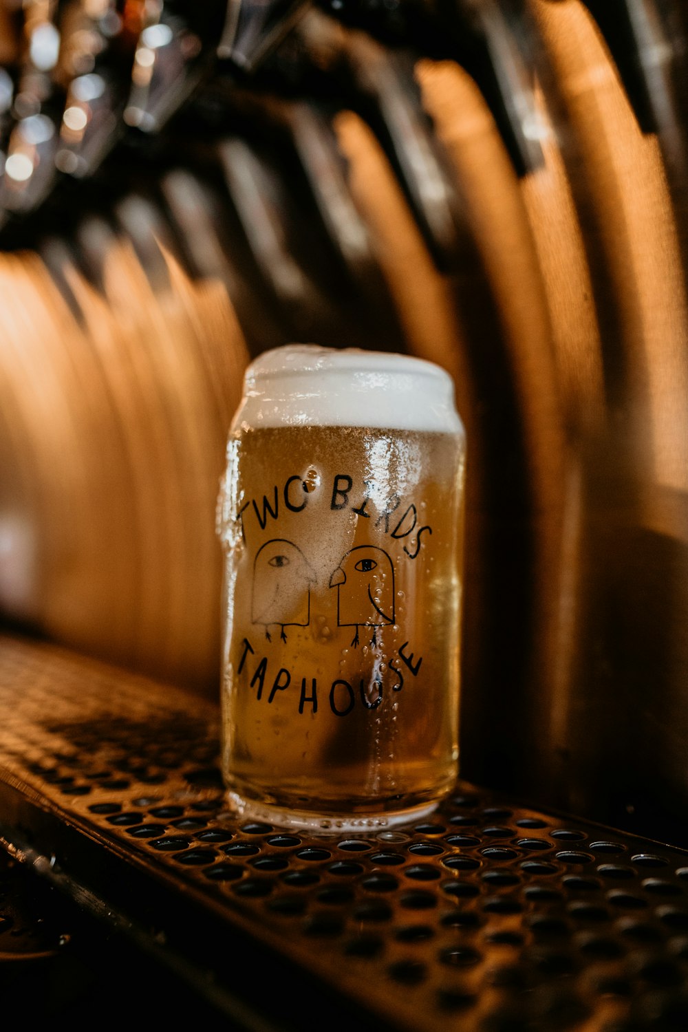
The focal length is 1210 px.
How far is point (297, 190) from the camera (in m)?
0.459
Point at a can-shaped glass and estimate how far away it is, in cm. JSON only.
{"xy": [342, 588], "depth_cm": 33.6}
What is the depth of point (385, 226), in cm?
43.3
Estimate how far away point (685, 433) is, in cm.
34.8
